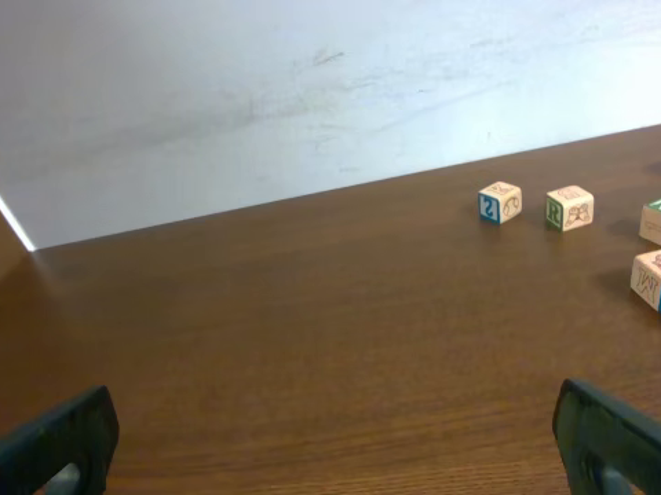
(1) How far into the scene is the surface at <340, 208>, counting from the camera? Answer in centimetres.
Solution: 56.9 centimetres
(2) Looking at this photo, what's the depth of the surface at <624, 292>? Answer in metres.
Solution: 0.331 metres
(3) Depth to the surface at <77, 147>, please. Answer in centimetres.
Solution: 60.6 centimetres
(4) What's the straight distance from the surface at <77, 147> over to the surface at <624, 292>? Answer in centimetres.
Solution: 64.9 centimetres
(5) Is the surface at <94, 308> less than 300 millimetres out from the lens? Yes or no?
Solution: no
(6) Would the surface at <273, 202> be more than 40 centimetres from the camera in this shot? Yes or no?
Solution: yes
